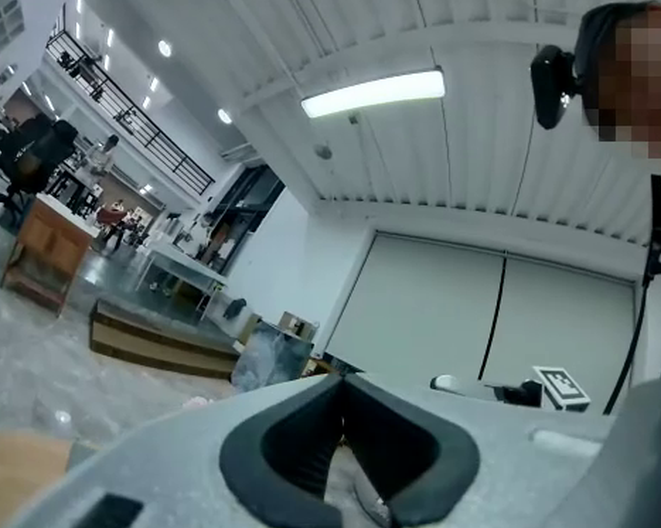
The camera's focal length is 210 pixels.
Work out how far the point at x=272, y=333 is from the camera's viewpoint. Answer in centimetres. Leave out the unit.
212.1
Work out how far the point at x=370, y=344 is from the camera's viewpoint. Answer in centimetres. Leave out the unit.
237.8
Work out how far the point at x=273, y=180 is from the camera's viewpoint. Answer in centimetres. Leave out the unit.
571.8
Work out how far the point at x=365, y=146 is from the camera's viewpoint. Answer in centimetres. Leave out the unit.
218.0
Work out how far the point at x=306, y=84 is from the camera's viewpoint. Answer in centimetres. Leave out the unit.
166.2
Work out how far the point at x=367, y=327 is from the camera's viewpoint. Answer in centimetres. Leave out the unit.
249.7
